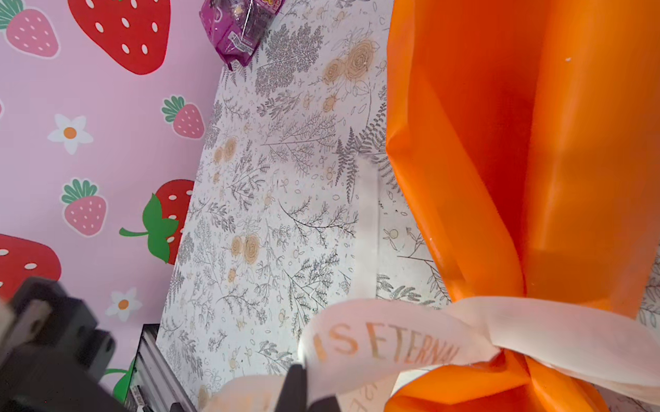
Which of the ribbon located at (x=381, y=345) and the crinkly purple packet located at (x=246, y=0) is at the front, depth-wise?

The nearer one is the ribbon.

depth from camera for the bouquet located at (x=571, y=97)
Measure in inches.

I'd say 5.5 inches.

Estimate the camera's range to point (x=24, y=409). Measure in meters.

Its depth is about 0.135 meters.

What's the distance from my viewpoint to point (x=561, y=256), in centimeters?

I'd say 15.9 centimeters.

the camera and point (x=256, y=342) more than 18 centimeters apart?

yep

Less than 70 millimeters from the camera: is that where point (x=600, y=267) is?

nope

